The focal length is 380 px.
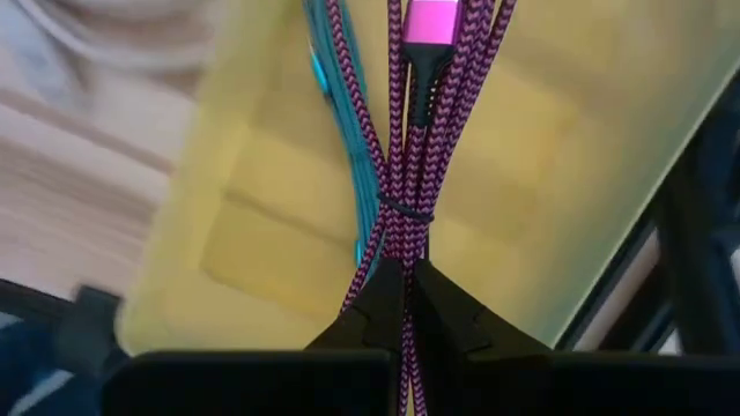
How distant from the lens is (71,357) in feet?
0.80

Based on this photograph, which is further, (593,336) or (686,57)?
(593,336)

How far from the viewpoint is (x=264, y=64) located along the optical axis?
0.20 m

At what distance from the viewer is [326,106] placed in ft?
0.70

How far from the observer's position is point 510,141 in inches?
8.96

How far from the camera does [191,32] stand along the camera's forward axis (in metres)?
0.20

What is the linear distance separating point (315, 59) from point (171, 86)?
0.268 ft

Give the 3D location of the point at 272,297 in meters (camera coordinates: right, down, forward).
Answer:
(-0.066, 0.058, 0.252)

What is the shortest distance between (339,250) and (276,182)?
2.33 inches

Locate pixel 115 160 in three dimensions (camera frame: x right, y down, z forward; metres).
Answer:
(-0.151, -0.030, 0.221)

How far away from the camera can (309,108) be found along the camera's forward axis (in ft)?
0.70

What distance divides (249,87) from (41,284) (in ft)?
0.64

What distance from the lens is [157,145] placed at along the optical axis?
0.22m

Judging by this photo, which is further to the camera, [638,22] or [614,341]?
[614,341]

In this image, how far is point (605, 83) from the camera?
8.59 inches

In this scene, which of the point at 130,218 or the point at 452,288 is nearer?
the point at 452,288

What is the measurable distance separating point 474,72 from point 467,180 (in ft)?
0.47
